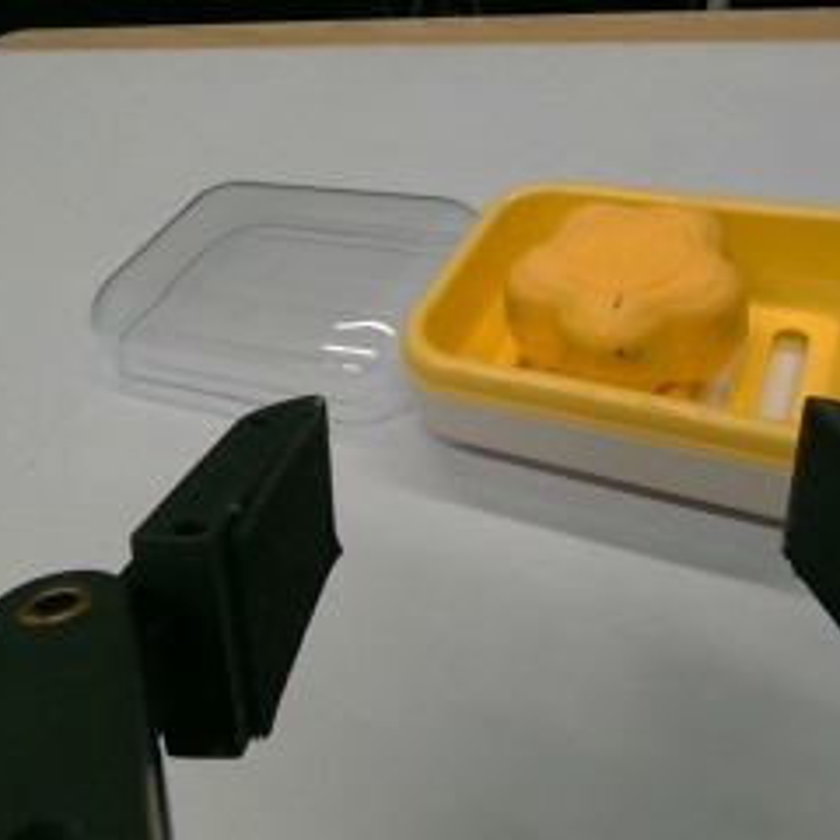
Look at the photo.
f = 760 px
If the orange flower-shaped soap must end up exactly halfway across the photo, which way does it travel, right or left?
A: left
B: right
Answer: A
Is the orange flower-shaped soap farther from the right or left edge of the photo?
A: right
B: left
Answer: B
